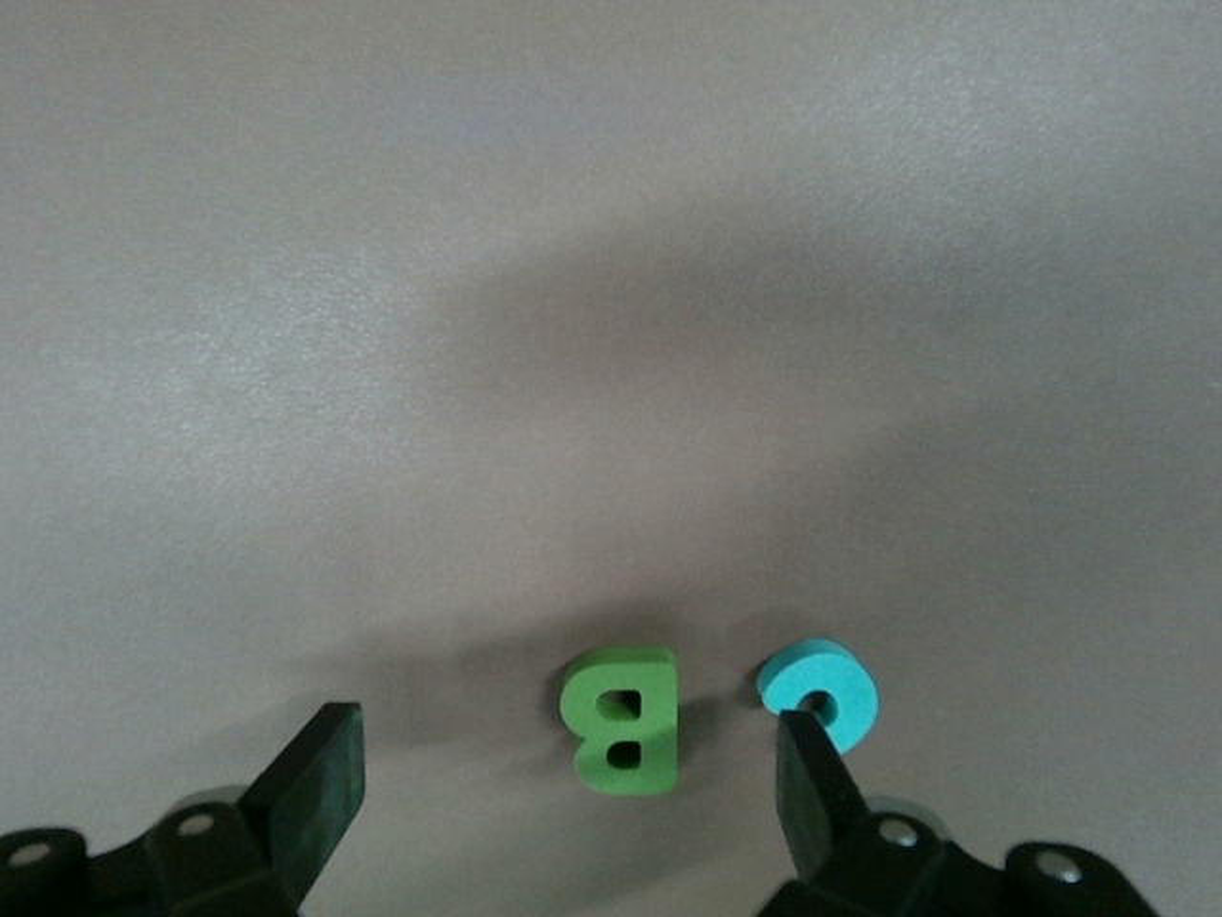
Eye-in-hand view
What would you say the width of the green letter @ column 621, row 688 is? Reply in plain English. The width across the green letter @ column 621, row 688 works out to 0.024 m.
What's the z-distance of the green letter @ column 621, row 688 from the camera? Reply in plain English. The camera depth at the green letter @ column 621, row 688 is 0.163 m.
